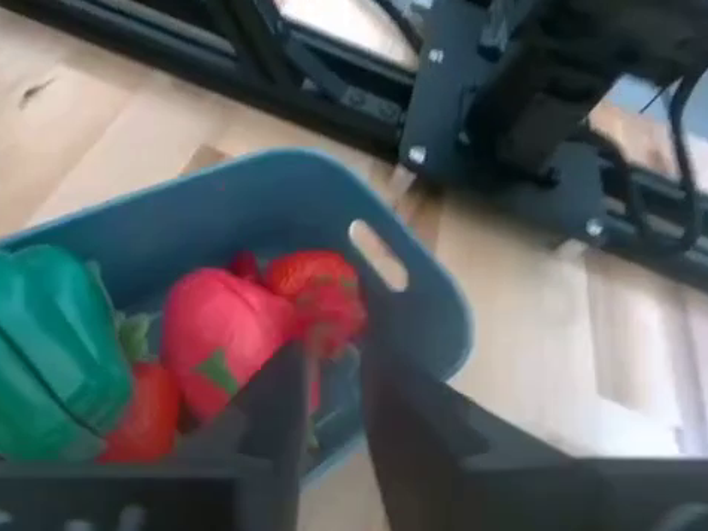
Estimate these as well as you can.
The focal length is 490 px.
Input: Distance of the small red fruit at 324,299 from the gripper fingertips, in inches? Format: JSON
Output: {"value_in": 2.5}
